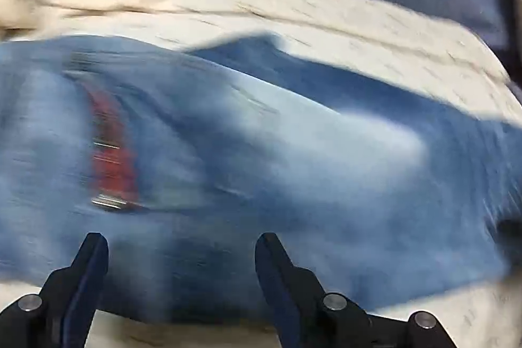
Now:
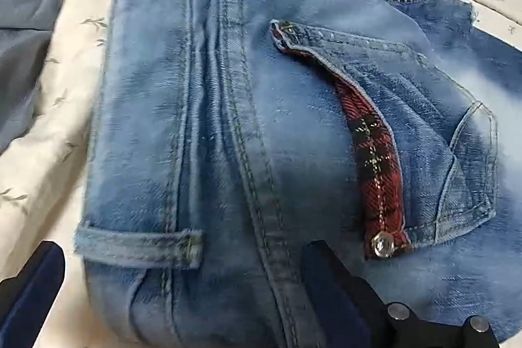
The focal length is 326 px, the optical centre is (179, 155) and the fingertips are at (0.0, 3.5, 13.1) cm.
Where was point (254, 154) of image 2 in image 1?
[23, 140]
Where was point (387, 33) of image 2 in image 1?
[159, 59]
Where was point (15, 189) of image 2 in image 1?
out of view
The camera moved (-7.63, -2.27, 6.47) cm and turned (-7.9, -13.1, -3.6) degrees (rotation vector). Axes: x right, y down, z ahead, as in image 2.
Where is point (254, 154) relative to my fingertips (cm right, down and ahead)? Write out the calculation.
Same point in image 1: (23, 140)
Lens distortion: too large to triangulate
Depth by eye ≈ 11.8 cm
Right of the camera = (x - centre x) × depth / focal length = (254 - 179) × 11.8 / 326 = 2.7 cm
Down from the camera = (y - centre y) × depth / focal length = (154 - 155) × 11.8 / 326 = 0.0 cm
Offset = (right, down, depth) - fingertips = (2.7, 0.0, 11.8) - (0.0, 3.5, 13.1) = (2.7, -3.5, -1.3) cm
Would closing now pinch that exact spot? no
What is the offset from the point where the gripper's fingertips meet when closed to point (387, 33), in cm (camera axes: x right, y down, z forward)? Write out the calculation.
Same point in image 1: (159, 59)
Lens distortion: too large to triangulate
Depth by eye ≈ 14.5 cm
Right of the camera ≈ 11.6 cm
Down from the camera ≈ -6.8 cm
Offset = (right, down, depth) - fingertips = (11.6, -6.8, 14.5) - (0.0, 3.5, 13.1) = (11.6, -10.3, 1.4) cm
Would closing now pinch that exact spot? no
